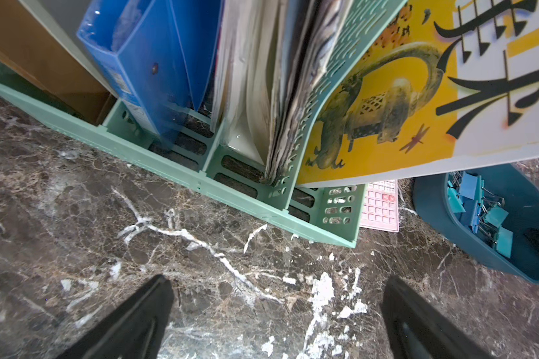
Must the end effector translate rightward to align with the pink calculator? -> Yes
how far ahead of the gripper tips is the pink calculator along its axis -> 19.7 centimeters
